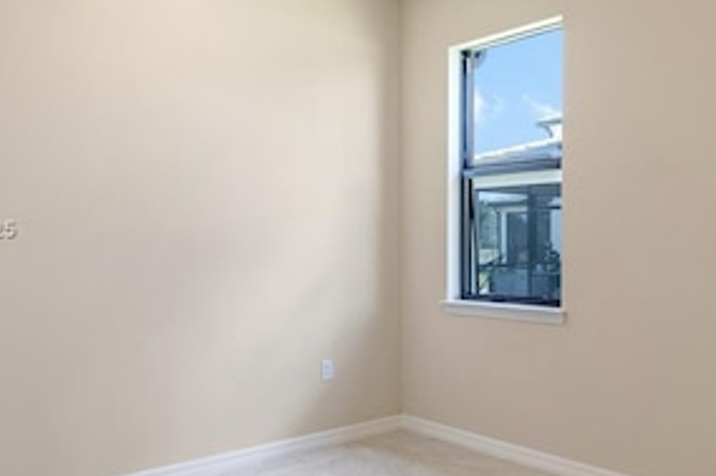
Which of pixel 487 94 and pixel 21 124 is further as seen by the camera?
pixel 487 94

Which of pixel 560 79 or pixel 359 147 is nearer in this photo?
pixel 560 79

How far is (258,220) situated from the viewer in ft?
13.2

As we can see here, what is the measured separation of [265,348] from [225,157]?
3.43 ft

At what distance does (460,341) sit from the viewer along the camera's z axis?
4.08 metres

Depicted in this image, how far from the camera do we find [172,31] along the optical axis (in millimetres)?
3746

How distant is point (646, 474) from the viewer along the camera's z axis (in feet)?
9.88

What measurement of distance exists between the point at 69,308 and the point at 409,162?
2.03 m

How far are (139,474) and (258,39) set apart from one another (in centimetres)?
228

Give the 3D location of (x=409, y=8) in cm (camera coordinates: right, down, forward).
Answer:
(35, -145, 448)

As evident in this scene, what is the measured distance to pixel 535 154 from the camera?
375 cm

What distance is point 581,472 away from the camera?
3318 mm

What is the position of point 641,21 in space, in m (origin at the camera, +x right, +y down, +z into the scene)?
(1.30, -0.99, 3.03)

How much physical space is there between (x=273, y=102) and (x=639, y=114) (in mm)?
1991

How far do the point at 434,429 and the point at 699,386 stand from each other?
1839 millimetres

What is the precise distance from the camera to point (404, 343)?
453 centimetres

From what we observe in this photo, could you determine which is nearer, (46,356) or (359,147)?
(46,356)

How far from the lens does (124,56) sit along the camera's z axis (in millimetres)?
3628

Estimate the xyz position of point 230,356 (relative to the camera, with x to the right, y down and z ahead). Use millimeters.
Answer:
(-621, 616, 3917)

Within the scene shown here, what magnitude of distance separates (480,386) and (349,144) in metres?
1.62

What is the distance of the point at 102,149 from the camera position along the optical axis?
358cm
